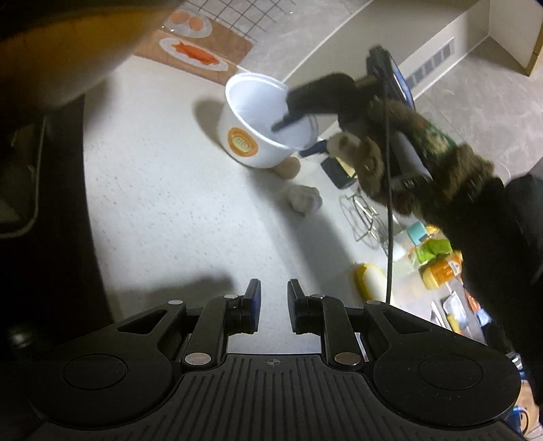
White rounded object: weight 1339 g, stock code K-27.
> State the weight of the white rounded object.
The white rounded object weighs 1339 g.
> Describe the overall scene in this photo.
A tilted view shows a long pale surface with a white rounded object and several small items on it. Colorful containers and other clutter sit toward the right, and dark equipment fills the foreground. A blurry dark shape hangs in the upper right.
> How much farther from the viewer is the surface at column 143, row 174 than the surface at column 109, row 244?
About 5.9 cm.
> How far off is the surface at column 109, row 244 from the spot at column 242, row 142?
About 20.5 cm.
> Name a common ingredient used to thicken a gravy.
Cornstarch or flour.
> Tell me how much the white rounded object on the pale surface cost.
Can't tell from the photo.
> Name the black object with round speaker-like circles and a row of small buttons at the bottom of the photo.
It looks like part of the robot's gripper or the camera's mount.
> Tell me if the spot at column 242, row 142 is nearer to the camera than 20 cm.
No.
